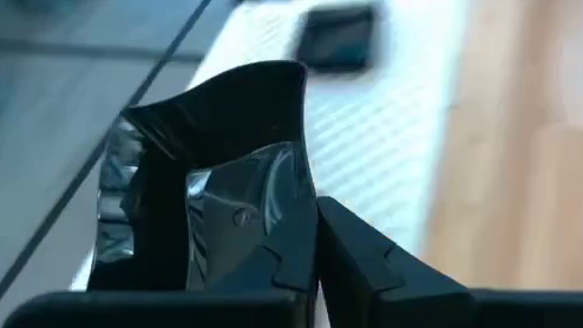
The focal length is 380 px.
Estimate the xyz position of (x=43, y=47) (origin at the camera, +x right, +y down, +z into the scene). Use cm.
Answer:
(-194.4, -90.9, 288.7)

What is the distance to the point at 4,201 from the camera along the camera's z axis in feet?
6.58

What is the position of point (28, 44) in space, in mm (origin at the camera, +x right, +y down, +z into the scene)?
(-2138, -974, 2997)

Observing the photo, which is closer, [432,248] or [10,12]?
[432,248]

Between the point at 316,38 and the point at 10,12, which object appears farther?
the point at 10,12

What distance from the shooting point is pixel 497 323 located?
0.04 metres

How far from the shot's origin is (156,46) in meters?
2.34

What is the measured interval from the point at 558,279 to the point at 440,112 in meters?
0.17

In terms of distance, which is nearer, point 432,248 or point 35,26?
point 432,248

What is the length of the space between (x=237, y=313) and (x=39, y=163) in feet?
8.16

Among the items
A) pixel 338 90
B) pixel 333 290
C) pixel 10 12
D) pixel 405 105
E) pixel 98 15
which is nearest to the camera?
pixel 333 290

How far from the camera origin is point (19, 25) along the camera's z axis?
10.633 ft

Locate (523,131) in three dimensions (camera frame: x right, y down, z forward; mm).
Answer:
(225, -32, 372)

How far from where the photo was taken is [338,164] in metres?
0.26

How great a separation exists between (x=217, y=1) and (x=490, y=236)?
2.49 meters

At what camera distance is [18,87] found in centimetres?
264.1

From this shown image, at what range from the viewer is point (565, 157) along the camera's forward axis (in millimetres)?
347

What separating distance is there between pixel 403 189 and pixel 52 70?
9.989 ft

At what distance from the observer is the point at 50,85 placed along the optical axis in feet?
8.26

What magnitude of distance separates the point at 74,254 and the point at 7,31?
2711 mm

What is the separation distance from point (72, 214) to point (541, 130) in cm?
193.8

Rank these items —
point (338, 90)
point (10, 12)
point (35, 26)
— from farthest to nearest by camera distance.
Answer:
point (10, 12) → point (35, 26) → point (338, 90)

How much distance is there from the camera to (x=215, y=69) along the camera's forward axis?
356 millimetres
